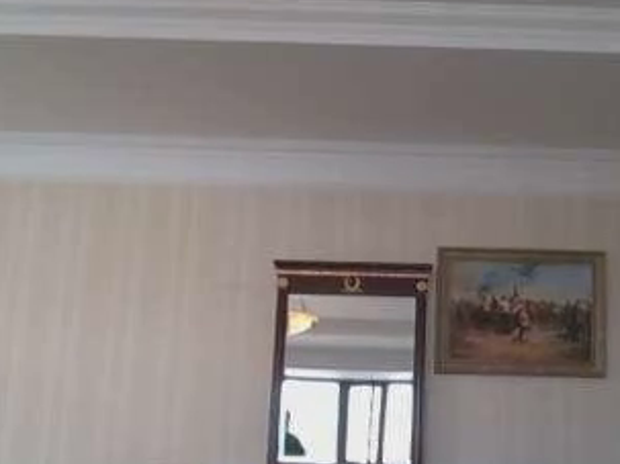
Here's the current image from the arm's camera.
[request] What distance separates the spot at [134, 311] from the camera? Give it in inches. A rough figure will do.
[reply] ~157 in.
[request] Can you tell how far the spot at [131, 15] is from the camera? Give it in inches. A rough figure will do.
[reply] ~128 in.
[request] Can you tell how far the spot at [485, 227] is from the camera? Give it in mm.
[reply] ~3909 mm.
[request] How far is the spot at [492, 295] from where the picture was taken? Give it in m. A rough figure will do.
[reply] ~3.80 m.
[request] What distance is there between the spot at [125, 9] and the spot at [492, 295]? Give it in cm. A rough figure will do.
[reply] ~198 cm.
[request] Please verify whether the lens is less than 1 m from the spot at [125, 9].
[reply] Nope.
